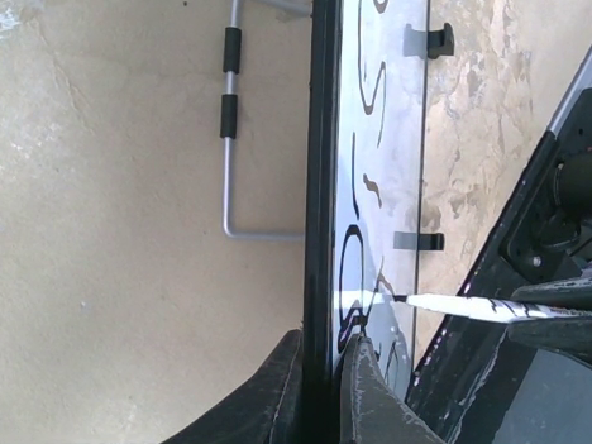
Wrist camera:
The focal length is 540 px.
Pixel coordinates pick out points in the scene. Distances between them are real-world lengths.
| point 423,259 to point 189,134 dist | 20.4cm |
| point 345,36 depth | 11.9cm |
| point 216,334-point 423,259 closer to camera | point 216,334 |
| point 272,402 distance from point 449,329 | 37.3cm |
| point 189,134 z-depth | 34.0cm |
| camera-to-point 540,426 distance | 49.0cm |
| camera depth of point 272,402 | 9.3cm |
